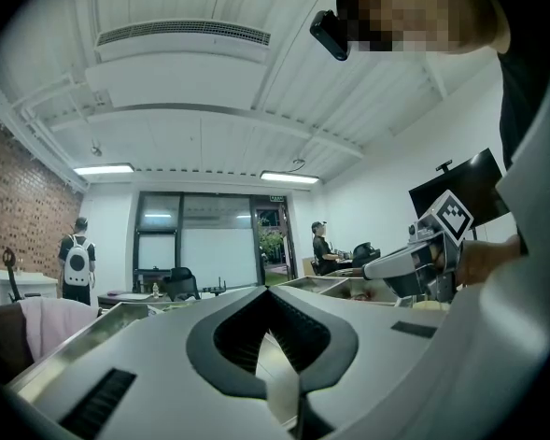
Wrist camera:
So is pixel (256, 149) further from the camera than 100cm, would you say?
Yes
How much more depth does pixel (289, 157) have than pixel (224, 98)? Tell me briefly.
That's about 174cm.
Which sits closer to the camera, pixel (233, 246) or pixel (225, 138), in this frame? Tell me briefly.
The nearer one is pixel (225, 138).
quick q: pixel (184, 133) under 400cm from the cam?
Yes
